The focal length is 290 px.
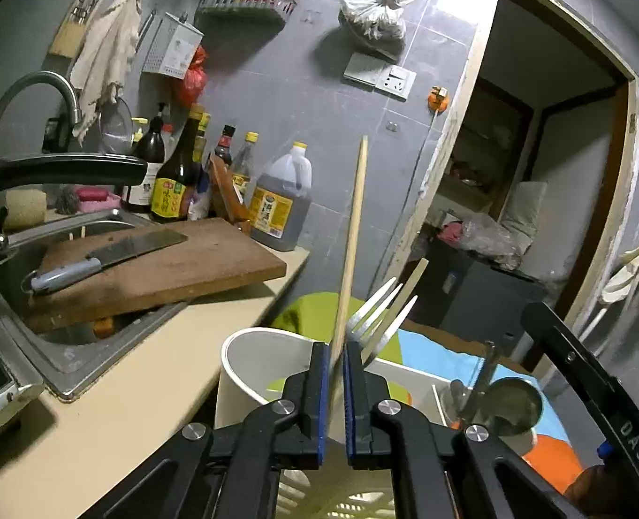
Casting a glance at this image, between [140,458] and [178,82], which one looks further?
[178,82]

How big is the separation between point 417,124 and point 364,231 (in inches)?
12.32

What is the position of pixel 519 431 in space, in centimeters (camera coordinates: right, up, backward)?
(12.0, -10.2, -11.9)

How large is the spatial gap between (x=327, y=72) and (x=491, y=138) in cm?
166.4

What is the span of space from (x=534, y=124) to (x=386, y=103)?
174.1cm

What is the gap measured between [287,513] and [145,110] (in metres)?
0.836

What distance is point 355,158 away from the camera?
0.684 meters

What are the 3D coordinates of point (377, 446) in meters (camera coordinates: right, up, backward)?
(0.015, -0.049, -0.063)

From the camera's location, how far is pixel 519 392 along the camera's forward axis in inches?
5.04

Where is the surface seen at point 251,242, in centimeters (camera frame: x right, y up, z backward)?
(-11.5, 3.0, -47.9)

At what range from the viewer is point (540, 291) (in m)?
1.059

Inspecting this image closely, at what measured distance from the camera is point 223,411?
10.7 centimetres

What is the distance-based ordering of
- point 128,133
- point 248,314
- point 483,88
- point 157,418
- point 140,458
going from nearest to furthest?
point 140,458 < point 157,418 < point 248,314 < point 128,133 < point 483,88

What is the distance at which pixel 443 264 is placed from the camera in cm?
128.5

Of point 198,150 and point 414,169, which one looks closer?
point 198,150

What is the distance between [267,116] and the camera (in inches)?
26.92

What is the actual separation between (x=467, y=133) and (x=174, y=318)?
2.137 metres

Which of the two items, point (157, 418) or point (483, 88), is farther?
point (483, 88)

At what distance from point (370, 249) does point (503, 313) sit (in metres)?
0.818

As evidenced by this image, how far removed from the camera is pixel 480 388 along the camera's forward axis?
0.144 meters

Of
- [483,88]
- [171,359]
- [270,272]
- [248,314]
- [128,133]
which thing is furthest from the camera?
[483,88]

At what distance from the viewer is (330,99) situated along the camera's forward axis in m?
0.652

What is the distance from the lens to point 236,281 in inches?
14.55
